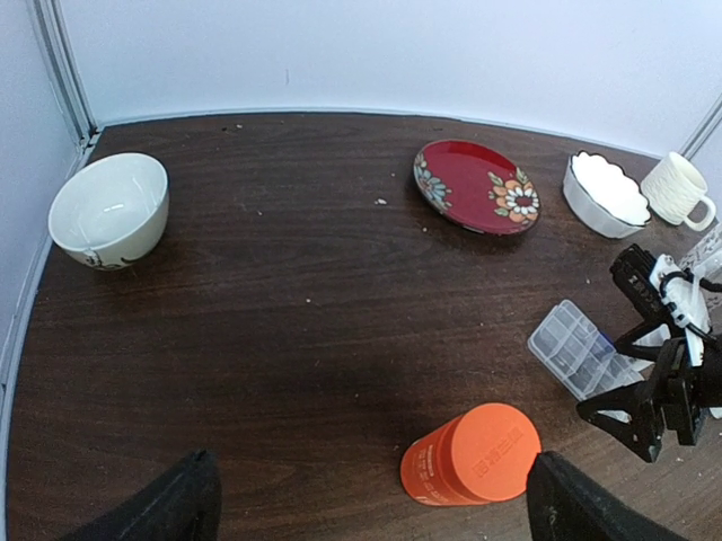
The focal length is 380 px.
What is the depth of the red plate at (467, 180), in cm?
43.5
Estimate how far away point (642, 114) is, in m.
0.569
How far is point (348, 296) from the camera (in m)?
0.328
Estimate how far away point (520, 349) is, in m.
0.327
